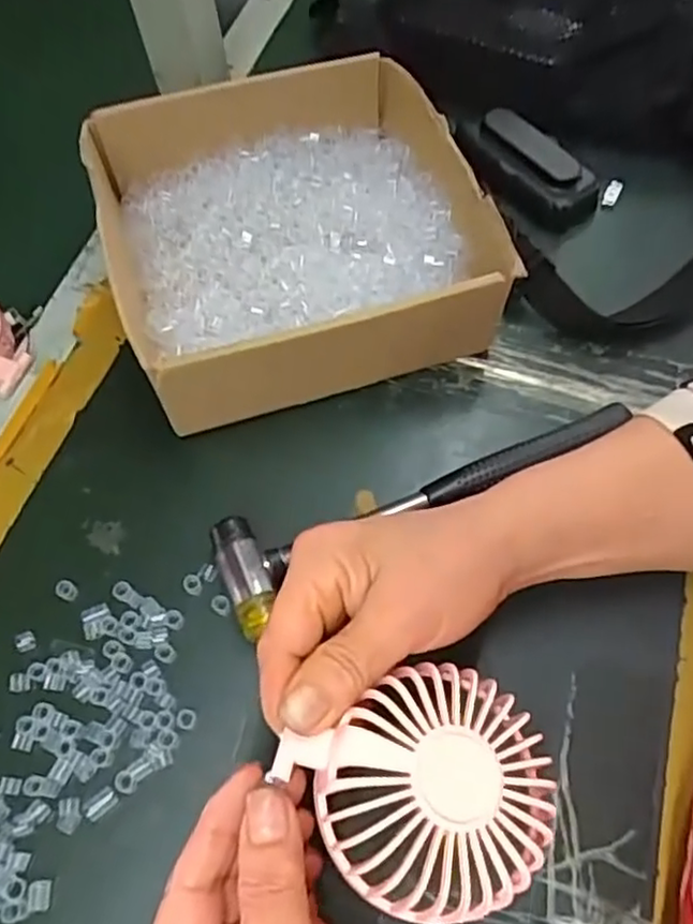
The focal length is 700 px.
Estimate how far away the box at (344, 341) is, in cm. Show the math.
Edges: (117, 312), (497, 208)
Real size across the view ≈ 24.2 cm
Apparent size = √((497 - 117)² + (312 - 208)²) = 394 px
Depth = focal length × real size / apparent size = 700 × 24.2 / 394 = 43.0 cm
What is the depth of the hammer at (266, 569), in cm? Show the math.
Edges: (241, 633), (625, 405)
Real size across the view ≈ 23.7 cm
Apparent size = √((625 - 241)² + (633 - 405)²) = 447 px
Depth = focal length × real size / apparent size = 700 × 23.7 / 447 = 37.1 cm
